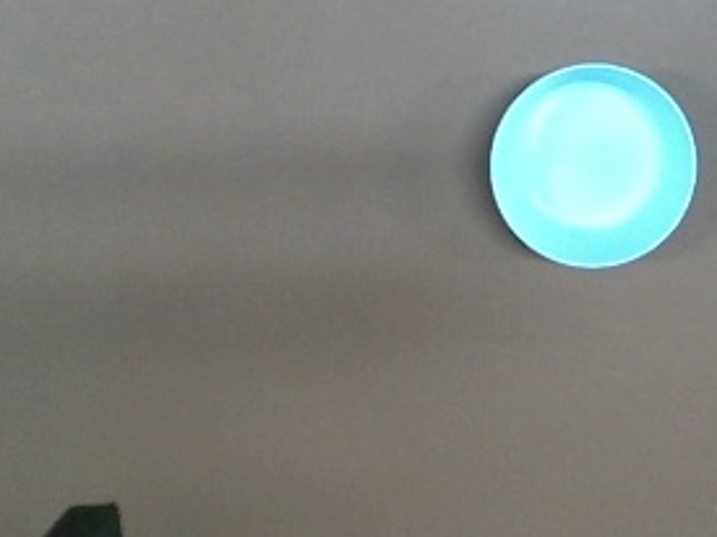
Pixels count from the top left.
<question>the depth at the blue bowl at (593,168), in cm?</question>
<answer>Approx. 60.6 cm.</answer>
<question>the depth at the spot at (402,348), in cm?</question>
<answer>Approx. 66.2 cm.</answer>
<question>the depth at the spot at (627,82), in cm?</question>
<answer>Approx. 57.8 cm.</answer>
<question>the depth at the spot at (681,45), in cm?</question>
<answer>Approx. 58.7 cm.</answer>
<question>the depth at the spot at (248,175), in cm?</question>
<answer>Approx. 64.9 cm.</answer>
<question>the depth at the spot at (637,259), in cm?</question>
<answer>Approx. 62.4 cm.</answer>
